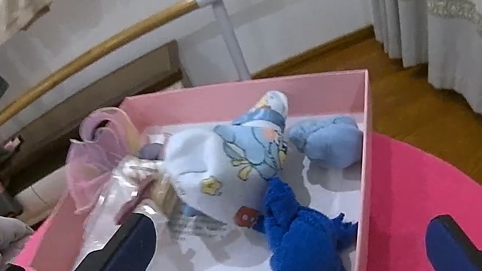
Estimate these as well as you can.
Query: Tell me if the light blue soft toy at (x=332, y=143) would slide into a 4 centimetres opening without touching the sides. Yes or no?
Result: no
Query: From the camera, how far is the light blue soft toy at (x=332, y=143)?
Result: 0.235 metres
